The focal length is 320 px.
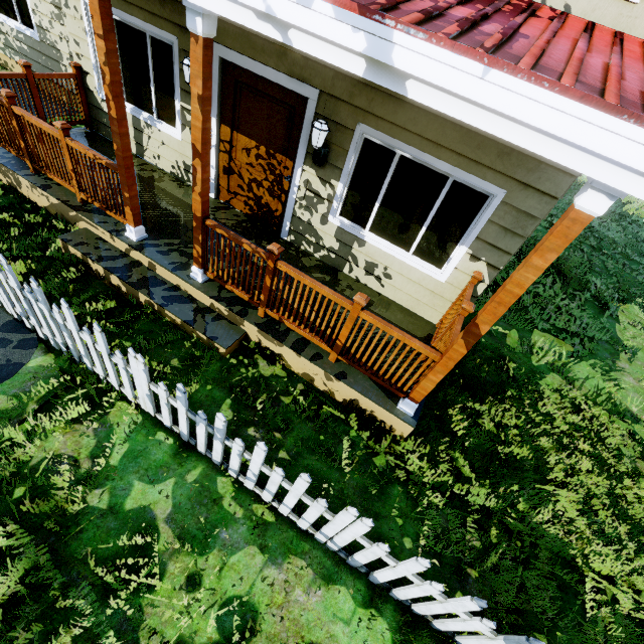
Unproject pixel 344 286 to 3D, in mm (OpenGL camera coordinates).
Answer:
(364, 574, -5172)

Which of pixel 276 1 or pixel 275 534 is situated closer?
pixel 276 1

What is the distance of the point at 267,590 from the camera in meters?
2.73

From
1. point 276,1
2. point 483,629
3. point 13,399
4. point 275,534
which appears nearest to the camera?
point 276,1

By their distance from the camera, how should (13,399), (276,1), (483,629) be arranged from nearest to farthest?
(276,1)
(483,629)
(13,399)

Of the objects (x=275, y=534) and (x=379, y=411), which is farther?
(x=379, y=411)

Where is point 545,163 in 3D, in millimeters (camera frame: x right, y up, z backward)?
(2389, 1691, -3436)

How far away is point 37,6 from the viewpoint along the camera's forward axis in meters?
6.61

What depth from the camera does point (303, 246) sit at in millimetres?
5543

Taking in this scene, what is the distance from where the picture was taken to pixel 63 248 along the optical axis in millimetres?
4625

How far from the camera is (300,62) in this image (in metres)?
4.04

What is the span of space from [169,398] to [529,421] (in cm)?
468

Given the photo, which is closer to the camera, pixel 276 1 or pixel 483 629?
pixel 276 1

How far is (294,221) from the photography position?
211 inches

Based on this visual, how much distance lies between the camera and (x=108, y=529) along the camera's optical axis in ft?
9.12

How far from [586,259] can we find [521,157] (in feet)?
27.5

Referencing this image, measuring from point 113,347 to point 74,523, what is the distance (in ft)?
6.08

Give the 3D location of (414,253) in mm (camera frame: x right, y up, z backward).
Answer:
(1350, 1011, -4723)

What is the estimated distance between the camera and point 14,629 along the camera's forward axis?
236 cm

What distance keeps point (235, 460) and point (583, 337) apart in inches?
290

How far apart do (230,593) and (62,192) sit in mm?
5723

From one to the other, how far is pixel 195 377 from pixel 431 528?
120 inches

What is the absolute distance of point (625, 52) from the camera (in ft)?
7.75
